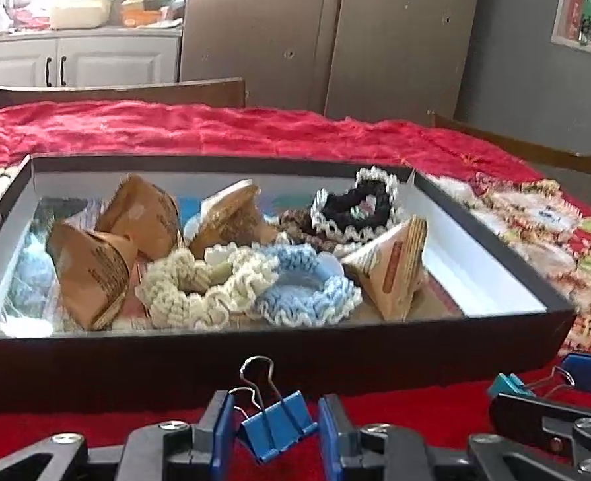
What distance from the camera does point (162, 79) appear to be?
5.587 feet

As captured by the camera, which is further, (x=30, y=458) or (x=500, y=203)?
(x=500, y=203)

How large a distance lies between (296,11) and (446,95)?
576 millimetres

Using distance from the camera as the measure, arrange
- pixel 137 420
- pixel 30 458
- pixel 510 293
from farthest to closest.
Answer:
pixel 510 293 → pixel 137 420 → pixel 30 458

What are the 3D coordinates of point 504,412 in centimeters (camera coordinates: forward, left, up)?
(16.3, -7.9, -6.2)

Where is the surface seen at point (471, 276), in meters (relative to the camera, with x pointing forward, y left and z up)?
(0.328, -0.123, -0.023)

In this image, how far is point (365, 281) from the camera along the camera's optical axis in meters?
0.28

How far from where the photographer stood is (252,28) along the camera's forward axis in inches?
53.66

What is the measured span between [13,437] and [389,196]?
0.27 metres

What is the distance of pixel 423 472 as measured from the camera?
79 mm

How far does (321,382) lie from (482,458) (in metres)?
0.13

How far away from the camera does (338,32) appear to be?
1416mm

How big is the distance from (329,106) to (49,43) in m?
1.05

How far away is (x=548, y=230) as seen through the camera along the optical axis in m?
0.45

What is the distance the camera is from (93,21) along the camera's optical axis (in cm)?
168.2

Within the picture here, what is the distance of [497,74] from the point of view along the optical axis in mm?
1453

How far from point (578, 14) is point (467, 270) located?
1.20 m

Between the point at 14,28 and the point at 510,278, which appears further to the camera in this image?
the point at 14,28

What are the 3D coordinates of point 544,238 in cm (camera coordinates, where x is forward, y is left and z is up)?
(43.7, -24.2, 0.7)

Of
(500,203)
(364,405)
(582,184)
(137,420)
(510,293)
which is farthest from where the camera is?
(582,184)

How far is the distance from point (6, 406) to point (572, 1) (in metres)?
1.51

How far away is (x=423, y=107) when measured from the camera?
156.8 centimetres
